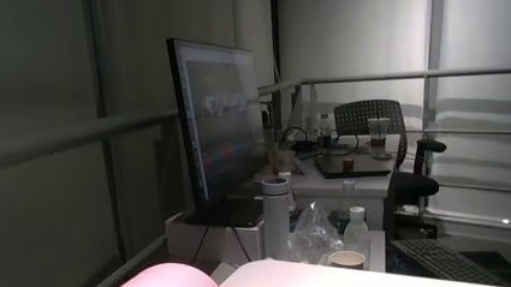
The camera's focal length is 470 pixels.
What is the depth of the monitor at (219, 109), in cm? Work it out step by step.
True size ≈ 36.1 cm
Edge pixels: (209, 44), (233, 189)
Size in pixels = √((233 − 209)² + (189 − 44)²) = 147 px
Distance from the camera = focal length × true size ÷ size in pixels = 470 × 36.1 ÷ 147 = 115.4 cm
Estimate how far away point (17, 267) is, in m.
1.03
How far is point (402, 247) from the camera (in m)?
1.25
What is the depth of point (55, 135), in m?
0.85
